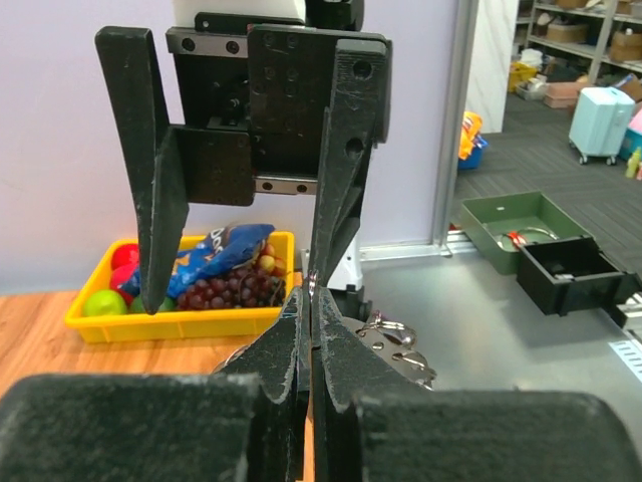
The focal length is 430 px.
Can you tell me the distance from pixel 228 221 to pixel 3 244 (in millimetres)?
460

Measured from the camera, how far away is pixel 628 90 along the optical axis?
144.97 inches

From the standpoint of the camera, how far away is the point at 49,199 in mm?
829

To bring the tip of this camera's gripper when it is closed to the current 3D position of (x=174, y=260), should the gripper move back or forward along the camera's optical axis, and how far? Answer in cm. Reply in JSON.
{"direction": "forward", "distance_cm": 6.7}

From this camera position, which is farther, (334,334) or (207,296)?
(207,296)

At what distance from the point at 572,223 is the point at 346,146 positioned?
84.5 cm

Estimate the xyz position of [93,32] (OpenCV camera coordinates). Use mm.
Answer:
(-367, -336, 691)

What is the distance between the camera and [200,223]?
0.891m

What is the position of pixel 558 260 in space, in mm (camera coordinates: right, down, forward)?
(447, 37, 822)

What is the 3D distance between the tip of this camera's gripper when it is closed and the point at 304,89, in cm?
10.1

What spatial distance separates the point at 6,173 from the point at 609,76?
5.173 meters

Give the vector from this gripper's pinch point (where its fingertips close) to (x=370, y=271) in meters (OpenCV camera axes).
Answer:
(0.103, 0.043, 0.723)

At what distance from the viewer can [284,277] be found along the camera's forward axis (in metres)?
0.797

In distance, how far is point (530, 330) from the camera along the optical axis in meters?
0.714

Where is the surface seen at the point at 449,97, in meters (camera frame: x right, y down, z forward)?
(0.229, -0.255, 0.778)

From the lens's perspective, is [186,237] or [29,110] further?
[186,237]

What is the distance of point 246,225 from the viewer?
818 millimetres

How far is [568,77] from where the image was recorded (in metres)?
4.651

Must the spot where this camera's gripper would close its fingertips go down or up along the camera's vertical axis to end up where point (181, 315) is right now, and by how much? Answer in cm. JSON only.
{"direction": "down", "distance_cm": 10.0}

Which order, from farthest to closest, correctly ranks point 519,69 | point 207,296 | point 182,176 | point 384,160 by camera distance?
point 519,69 → point 384,160 → point 207,296 → point 182,176

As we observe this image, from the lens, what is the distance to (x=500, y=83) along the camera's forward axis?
12.167ft

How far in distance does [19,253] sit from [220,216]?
1.398 ft

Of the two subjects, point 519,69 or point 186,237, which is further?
point 519,69

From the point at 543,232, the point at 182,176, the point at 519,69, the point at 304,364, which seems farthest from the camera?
the point at 519,69

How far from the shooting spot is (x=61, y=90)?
2.402 feet

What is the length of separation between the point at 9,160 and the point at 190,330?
470mm

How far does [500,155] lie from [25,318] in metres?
3.487
